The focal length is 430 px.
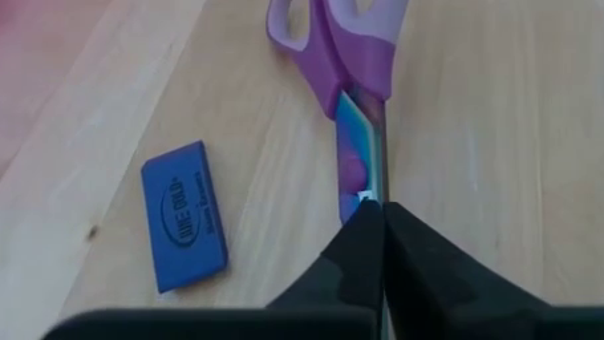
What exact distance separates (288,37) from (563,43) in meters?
0.104

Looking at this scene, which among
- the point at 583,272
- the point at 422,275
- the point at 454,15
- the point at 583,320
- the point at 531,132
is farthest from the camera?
the point at 454,15

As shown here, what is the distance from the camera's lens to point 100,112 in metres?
0.173

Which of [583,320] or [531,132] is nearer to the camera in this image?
[583,320]

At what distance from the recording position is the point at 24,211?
0.519ft

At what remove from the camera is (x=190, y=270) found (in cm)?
13.1

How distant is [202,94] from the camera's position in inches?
6.60

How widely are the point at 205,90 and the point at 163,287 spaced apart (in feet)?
0.246

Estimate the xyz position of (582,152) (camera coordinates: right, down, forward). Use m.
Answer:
(0.090, -0.006, 0.130)

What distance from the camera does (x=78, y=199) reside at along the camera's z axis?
15.6 centimetres

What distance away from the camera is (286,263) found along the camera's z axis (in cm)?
13.3

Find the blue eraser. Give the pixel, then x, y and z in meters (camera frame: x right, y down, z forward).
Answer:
[185, 214], at (-0.036, 0.014, 0.139)

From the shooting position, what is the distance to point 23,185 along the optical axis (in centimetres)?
16.3

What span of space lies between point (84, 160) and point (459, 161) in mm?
133

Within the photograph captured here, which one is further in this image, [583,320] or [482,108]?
[482,108]

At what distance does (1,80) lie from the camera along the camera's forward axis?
0.622 feet

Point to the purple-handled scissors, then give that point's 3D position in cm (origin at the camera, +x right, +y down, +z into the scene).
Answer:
(360, 37), at (1.7, -3.8, 11.9)

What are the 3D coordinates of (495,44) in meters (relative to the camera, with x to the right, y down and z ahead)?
(0.073, -0.048, 0.154)

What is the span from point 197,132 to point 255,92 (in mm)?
26
